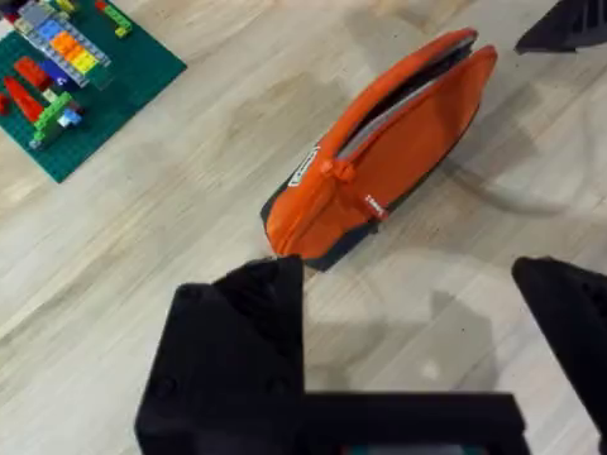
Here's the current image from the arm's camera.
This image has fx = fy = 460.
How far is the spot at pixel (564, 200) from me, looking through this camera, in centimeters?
About 39.4 cm
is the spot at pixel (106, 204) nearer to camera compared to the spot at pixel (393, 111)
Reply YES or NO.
NO
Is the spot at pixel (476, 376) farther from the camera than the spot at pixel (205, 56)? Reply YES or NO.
NO
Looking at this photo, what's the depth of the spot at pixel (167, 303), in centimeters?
About 38.0 cm
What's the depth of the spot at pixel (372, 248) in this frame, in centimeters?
About 38.8 cm
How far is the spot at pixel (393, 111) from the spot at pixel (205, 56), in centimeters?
About 22.2 cm
